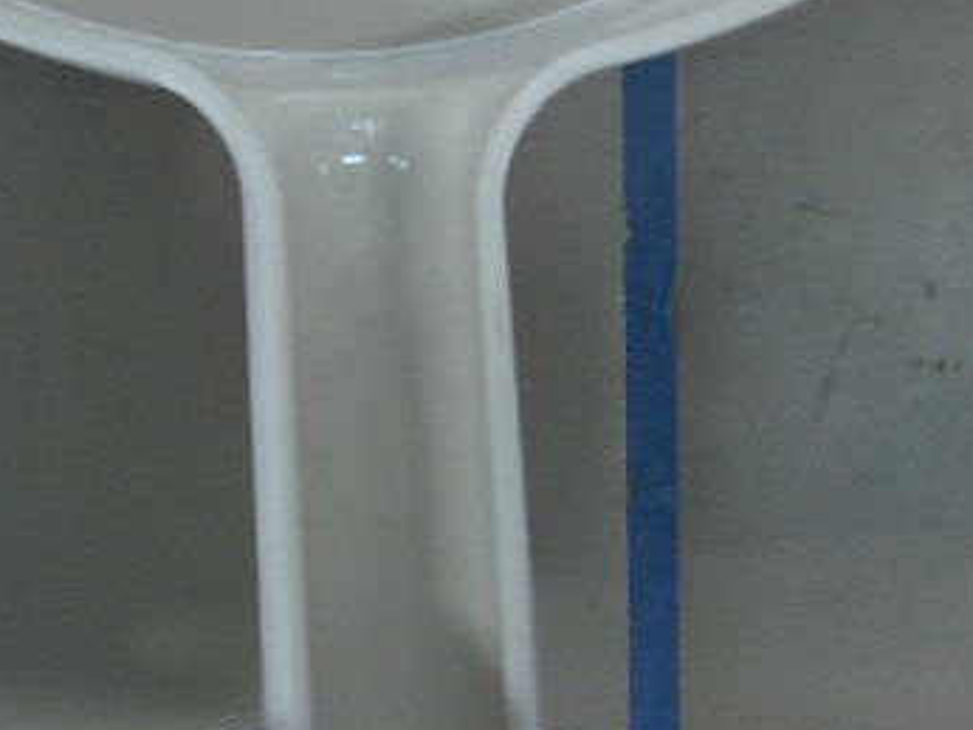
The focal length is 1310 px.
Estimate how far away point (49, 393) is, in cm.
24.9
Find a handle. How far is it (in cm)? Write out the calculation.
Location: (384, 412)
Endpoints: (260, 558), (525, 553)
Span in the image = sqrt((525 - 260)^2 + (558 - 553)^2) = 265 px
True span: about 2.8 cm
Depth = focal length * true span / span in the image = 1310 * 2.8 / 265 = 13.8 cm
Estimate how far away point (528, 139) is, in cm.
24.5
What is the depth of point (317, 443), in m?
0.14
